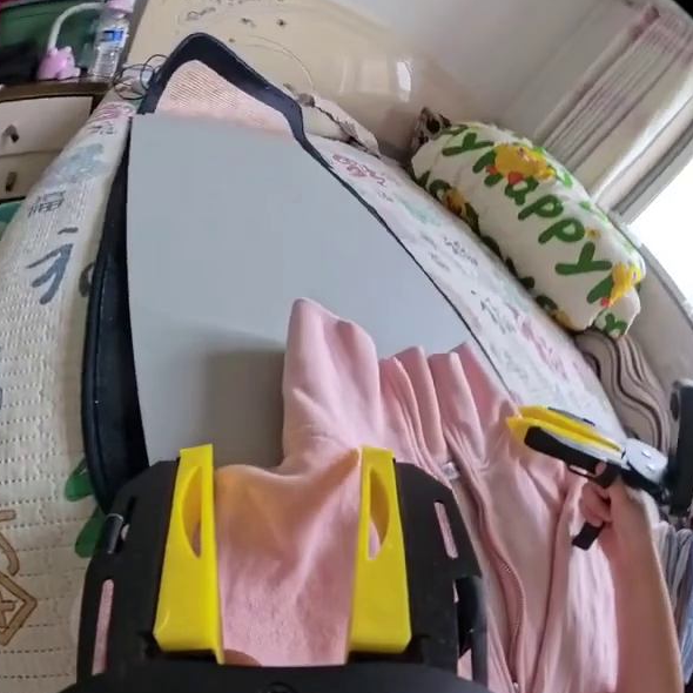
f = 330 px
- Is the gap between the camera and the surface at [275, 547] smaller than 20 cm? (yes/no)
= yes
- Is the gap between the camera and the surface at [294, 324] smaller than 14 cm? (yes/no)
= no
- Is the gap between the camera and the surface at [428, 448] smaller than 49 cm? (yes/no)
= yes
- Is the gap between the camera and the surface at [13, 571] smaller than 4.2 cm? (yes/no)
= no
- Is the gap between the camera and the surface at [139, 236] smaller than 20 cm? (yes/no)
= no
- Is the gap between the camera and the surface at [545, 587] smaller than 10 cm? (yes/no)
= no
